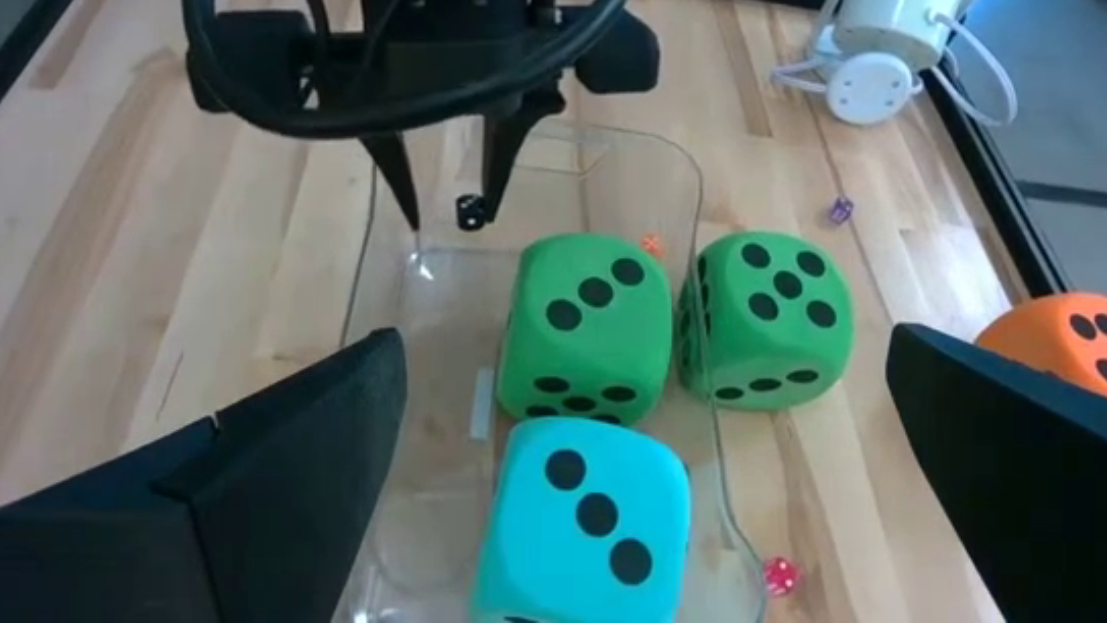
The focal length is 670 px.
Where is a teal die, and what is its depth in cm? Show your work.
Location: (591, 522)
Endpoints: (491, 520), (690, 520)
Span in pixels = 690 - 491 = 199 px
Physical span ≈ 8.0 cm
Distance from the camera = focal length * physical span / span in pixels = 670 * 8.0 / 199 = 26.9 cm
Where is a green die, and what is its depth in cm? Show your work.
Location: (587, 347)
Endpoints: (509, 321), (671, 335)
Span in pixels = sqrt((671 - 509)^2 + (335 - 321)^2) = 163 px
Physical span ≈ 7.7 cm
Distance from the camera = focal length * physical span / span in pixels = 670 * 7.7 / 163 = 31.7 cm
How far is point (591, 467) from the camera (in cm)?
27.3
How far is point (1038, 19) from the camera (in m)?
2.81
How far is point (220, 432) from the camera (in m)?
0.07
